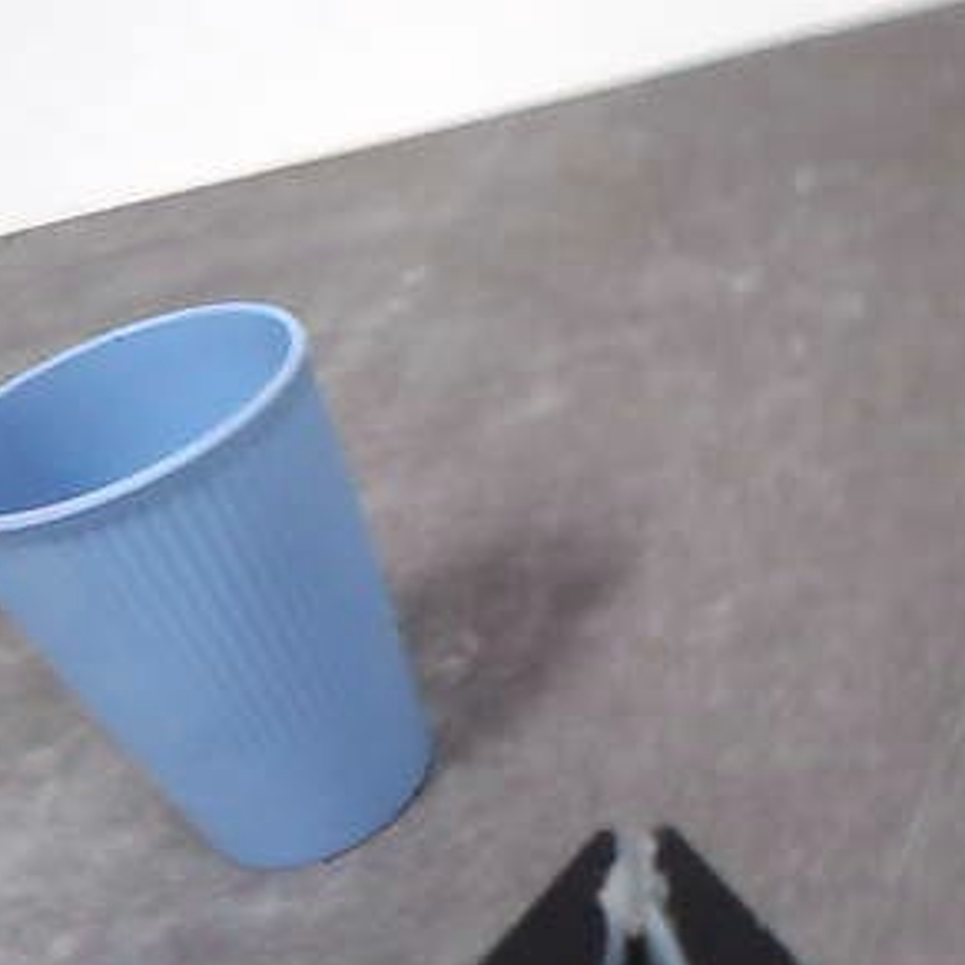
Query: Is the blue ribbed cup's width under 9.4 cm?
A. Yes
B. No
Result: A
Query: What is the distance between the camera and the blue ribbed cup?
A. 48.0 cm
B. 85.8 cm
C. 26.8 cm
D. 15.0 cm
Result: C
Query: How much does the blue ribbed cup measure along its longest side?
A. 12.0 cm
B. 8.1 cm
Result: A
